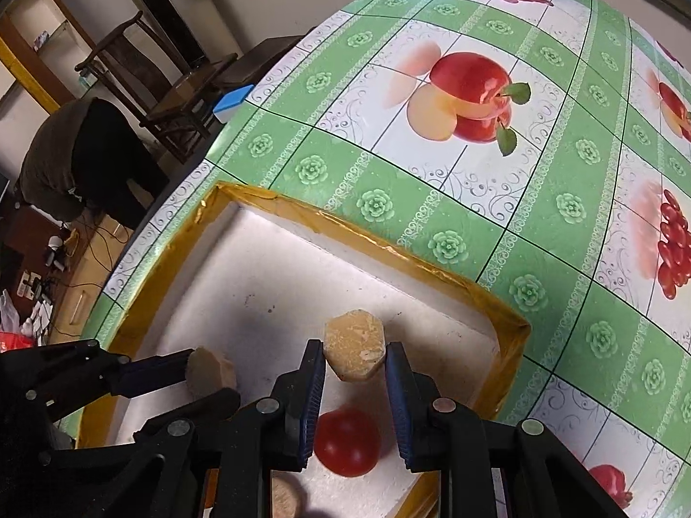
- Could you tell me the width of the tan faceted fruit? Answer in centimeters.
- 2.4 cm
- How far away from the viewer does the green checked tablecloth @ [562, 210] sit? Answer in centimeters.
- 14.5 cm
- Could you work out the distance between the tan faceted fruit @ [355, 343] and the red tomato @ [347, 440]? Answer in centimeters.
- 4.1 cm
